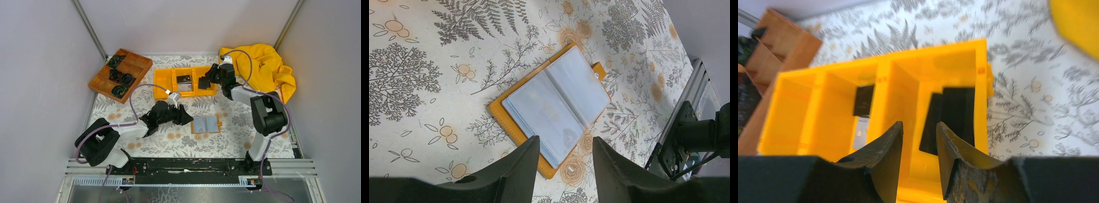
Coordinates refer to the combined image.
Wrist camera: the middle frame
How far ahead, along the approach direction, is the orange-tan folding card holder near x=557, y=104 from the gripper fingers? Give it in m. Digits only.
0.084
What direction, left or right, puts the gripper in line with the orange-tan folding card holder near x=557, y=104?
left
